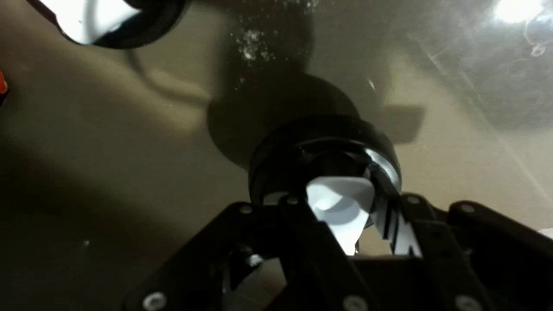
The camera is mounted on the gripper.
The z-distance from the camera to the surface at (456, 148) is 9.0 in.
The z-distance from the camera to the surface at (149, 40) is 6.9 in.
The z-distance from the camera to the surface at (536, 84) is 7.6 in.
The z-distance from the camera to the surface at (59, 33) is 7.7 in.
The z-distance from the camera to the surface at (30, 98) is 9.1 in.
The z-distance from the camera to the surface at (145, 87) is 8.5 in.
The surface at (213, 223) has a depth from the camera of 4.4 in.
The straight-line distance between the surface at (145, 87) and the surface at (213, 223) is 5.7 in.
